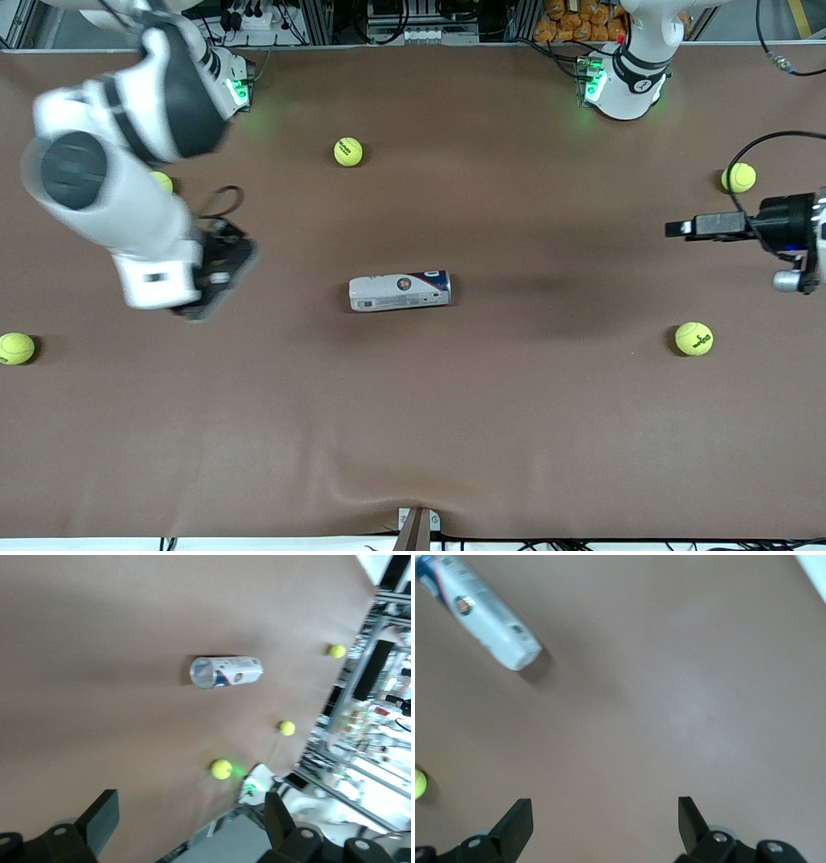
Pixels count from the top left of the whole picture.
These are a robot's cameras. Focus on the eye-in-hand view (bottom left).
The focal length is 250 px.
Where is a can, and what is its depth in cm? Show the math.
Position in the image: (226, 671)
Edges: (225, 656), (226, 686)
Apparent size = sqrt((226 - 225)**2 + (686 - 656)**2) = 30 px
Real size ~ 7.0 cm
Depth = focal length * real size / apparent size = 250 * 7.0 / 30 = 58.3 cm
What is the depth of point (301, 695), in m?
1.22
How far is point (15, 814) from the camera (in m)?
0.43
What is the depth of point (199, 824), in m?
1.01
